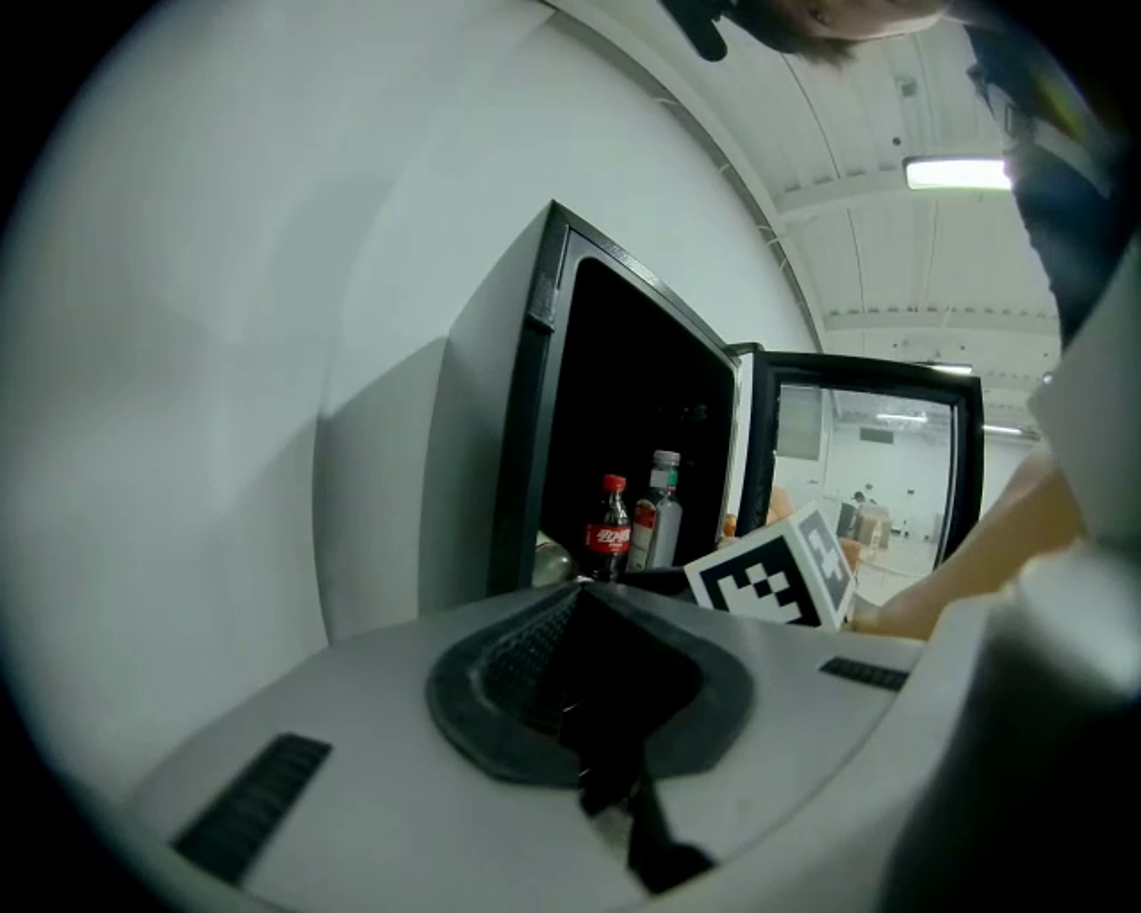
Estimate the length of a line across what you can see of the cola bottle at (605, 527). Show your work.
Physical size ~ 5.6 cm
Opposite edges: (586, 525), (630, 530)
Size in pixels = sqrt((630 - 586)**2 + (530 - 525)**2) = 44 px
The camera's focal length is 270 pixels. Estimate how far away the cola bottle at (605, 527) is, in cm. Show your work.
Depth = focal length * physical size / size in pixels = 270 * 5.6 / 44 = 34.4 cm
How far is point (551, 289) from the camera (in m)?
0.176
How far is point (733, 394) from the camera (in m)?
0.383
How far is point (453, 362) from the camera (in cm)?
34.8
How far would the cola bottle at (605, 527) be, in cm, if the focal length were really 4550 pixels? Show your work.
Depth = focal length * physical size / size in pixels = 4550 * 5.6 / 44 = 579.1 cm
